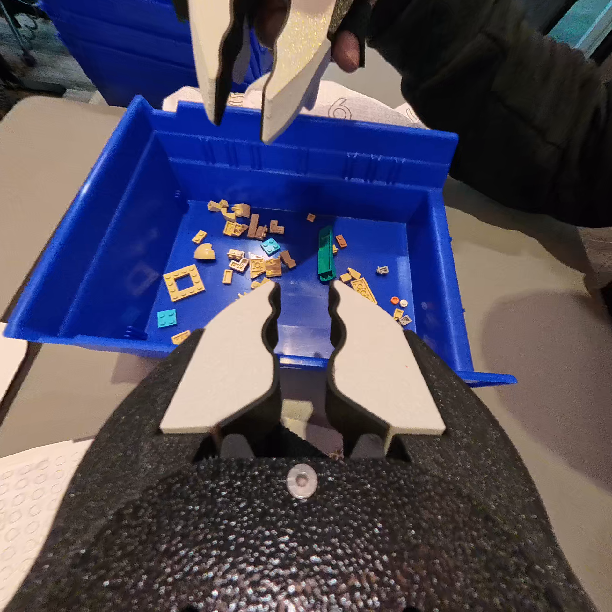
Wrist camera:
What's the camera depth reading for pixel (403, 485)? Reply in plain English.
Pixel (403, 485) has a depth from the camera of 1.9 in.
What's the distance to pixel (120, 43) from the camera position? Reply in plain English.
Pixel (120, 43) lies at roughly 13.4 in from the camera.
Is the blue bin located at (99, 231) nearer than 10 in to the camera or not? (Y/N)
Y
